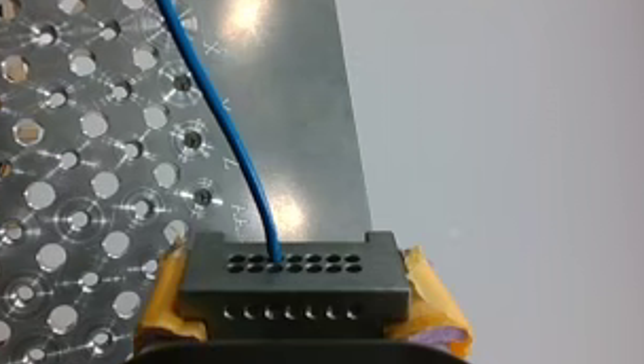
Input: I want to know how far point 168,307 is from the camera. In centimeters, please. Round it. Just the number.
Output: 11
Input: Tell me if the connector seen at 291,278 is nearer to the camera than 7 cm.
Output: nope
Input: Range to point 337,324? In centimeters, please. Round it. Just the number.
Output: 11
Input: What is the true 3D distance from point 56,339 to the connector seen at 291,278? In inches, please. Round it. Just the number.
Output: 5
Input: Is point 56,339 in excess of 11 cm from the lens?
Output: yep
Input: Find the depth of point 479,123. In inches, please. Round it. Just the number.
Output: 12
